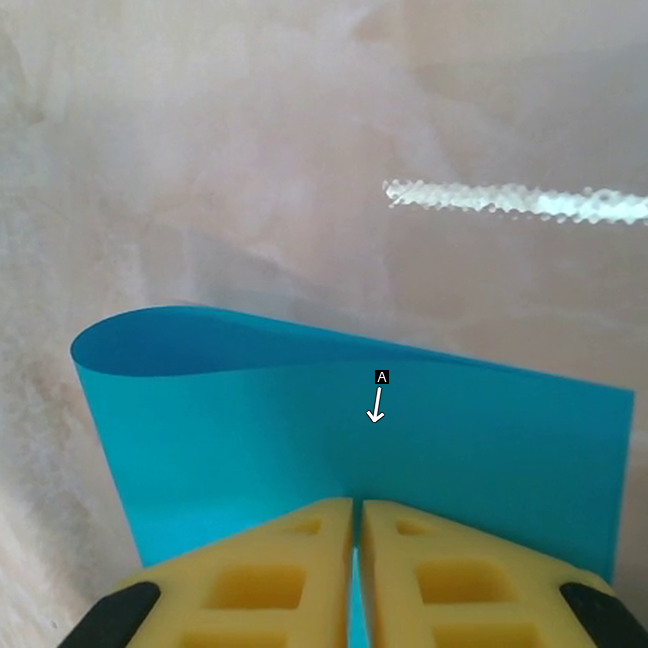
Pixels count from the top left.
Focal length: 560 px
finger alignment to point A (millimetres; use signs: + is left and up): -2, 21
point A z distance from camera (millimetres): 84
